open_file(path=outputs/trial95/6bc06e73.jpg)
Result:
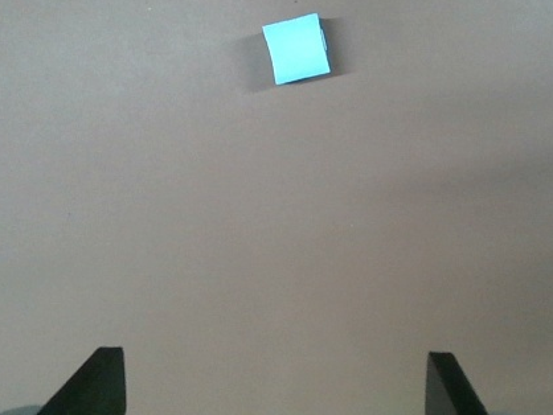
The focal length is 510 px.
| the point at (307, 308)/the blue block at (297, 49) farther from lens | point at (307, 308) |
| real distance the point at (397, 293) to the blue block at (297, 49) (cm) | 32.8 |
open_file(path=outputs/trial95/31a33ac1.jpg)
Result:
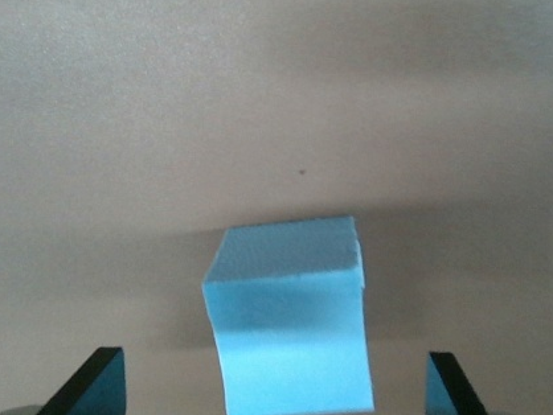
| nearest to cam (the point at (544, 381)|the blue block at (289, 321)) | blue block at (289, 321) |
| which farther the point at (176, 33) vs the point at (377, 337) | point at (377, 337) |
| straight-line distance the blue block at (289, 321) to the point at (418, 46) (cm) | 12.1 |
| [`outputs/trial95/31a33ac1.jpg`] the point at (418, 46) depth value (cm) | 20.5 |
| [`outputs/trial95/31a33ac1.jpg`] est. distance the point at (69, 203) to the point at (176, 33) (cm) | 9.2 |
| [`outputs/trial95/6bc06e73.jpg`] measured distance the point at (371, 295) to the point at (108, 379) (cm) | 54.0 |
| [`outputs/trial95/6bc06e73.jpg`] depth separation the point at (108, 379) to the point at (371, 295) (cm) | 50.9 |
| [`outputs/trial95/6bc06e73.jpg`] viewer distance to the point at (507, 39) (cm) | 55.7 |
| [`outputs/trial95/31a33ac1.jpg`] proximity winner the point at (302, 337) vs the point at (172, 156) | point at (302, 337) |
